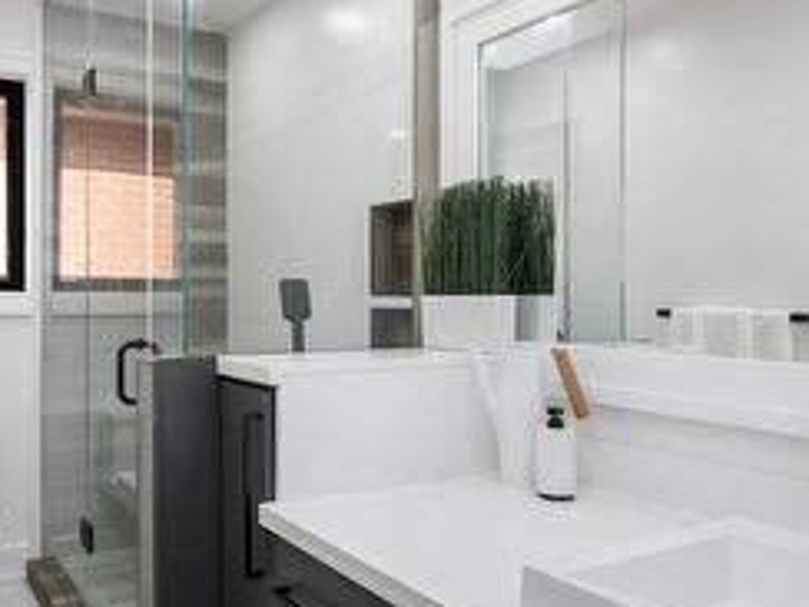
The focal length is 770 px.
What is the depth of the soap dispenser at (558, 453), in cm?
152.0
